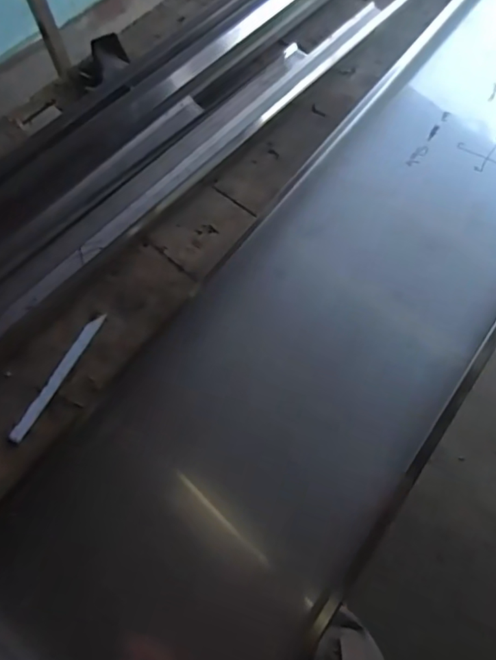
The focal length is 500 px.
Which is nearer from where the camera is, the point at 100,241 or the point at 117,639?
the point at 117,639

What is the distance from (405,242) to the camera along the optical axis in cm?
78.0

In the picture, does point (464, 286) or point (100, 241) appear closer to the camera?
point (464, 286)

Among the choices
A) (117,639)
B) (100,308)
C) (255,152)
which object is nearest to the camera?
(117,639)

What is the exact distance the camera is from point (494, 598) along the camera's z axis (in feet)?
4.49

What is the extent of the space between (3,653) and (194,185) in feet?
2.39

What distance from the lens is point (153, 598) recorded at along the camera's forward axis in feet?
2.26

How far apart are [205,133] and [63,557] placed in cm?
70.9

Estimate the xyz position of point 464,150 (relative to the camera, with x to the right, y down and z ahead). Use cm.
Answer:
(38.6, -32.0, 86.7)

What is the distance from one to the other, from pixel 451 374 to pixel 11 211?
0.72m

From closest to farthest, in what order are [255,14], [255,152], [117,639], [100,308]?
[117,639], [100,308], [255,152], [255,14]

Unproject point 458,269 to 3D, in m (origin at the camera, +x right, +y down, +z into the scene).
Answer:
(0.316, -0.091, 0.734)

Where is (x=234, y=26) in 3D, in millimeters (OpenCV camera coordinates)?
(-26, -609, 987)

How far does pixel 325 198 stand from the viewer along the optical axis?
0.83 meters

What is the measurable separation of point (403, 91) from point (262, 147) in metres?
0.29

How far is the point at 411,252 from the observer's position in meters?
0.77

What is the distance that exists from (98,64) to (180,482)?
79.5cm

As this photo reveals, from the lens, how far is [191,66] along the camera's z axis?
94.3 centimetres

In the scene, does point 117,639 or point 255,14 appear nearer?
point 117,639

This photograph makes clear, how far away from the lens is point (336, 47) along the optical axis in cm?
96.8

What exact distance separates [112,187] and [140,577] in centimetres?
59.7

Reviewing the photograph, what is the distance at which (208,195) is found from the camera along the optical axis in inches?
33.69

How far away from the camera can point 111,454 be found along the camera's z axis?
0.70 m
